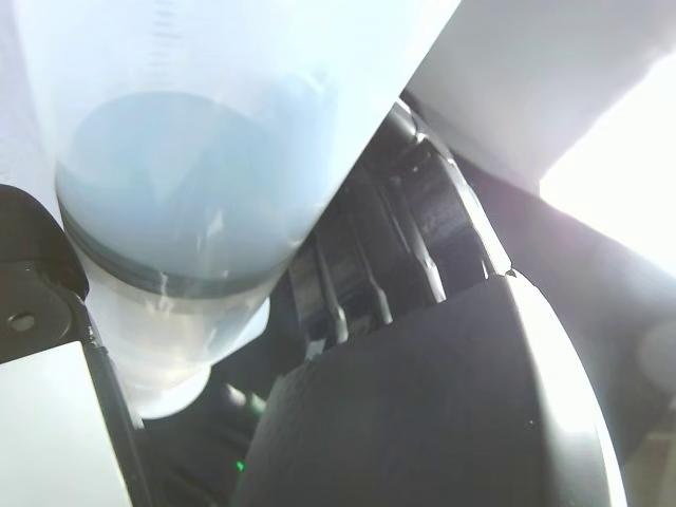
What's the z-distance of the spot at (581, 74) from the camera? The depth is 40.1 cm.
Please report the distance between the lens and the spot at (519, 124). 44.2 cm, roughly.
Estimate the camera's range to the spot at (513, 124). It's roughly 44.3 cm from the lens.
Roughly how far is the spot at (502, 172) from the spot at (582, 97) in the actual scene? Somewhere around 12.3 cm.
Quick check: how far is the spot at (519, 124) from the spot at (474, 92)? About 7.2 cm.
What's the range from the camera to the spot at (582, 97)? Estimated at 41.6 cm.
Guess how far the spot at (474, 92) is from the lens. Estimated at 43.1 cm.
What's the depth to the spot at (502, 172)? Somewhere near 47.3 cm.
